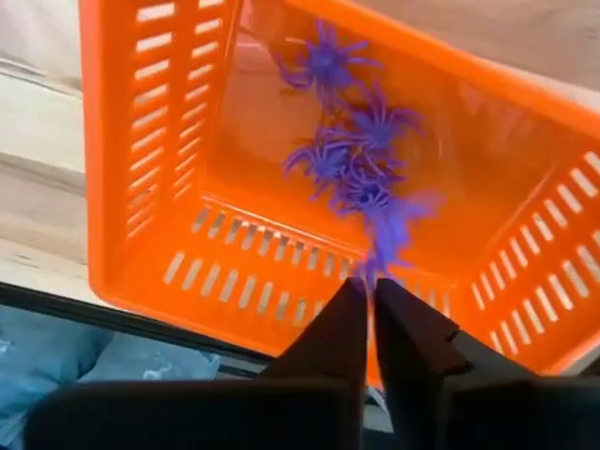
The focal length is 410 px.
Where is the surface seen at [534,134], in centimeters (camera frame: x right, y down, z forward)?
(8.0, -3.1, 13.1)

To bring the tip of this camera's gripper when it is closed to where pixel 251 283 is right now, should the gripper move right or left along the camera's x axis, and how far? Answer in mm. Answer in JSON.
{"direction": "left", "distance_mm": 39}

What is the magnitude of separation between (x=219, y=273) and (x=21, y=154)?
108 millimetres

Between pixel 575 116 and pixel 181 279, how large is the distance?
13.2 cm

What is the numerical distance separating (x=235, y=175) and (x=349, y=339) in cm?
11.3

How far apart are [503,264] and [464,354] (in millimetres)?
110

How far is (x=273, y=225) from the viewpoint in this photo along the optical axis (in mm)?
179

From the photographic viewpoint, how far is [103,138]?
10.1 cm

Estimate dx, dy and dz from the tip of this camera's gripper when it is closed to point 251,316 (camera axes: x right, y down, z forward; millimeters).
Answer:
(-37, 15, 43)

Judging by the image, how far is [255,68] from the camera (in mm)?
139

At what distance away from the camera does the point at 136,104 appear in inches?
4.23

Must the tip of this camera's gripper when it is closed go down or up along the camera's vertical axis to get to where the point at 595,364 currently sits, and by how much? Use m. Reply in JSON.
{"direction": "down", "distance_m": 0.051}

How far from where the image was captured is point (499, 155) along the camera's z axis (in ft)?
0.456

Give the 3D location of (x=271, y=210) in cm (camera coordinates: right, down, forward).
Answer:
(-1.2, -0.6, 17.6)

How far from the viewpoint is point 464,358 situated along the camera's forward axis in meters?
0.061

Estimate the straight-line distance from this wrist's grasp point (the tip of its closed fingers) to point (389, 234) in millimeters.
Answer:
68

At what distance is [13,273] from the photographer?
24.9 cm

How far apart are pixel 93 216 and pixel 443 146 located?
115 millimetres

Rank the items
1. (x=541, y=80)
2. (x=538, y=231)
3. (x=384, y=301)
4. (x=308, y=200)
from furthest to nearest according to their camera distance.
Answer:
(x=308, y=200) > (x=538, y=231) > (x=541, y=80) > (x=384, y=301)

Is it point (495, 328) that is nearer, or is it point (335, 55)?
point (335, 55)

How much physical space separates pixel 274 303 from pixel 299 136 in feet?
0.209

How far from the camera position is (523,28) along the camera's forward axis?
0.115 m

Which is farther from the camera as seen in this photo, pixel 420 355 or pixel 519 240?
pixel 519 240

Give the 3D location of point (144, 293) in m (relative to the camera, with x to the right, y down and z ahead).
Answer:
(-0.053, 0.023, 0.144)

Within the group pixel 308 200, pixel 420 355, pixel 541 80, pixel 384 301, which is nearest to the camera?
pixel 420 355

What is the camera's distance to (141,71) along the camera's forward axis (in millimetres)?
103

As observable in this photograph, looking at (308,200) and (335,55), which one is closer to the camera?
(335,55)
